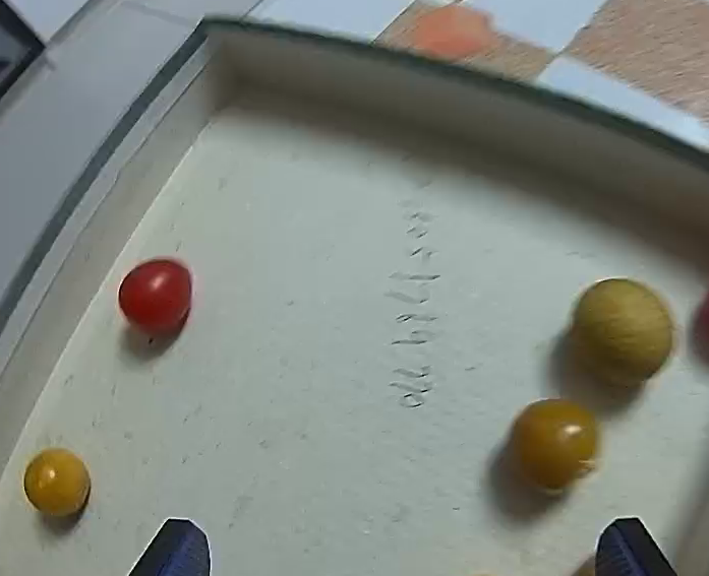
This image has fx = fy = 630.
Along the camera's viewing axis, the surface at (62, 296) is 20.1 centimeters out.
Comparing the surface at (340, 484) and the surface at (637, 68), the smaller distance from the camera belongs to the surface at (340, 484).
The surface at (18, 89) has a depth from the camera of 126.3 centimeters.
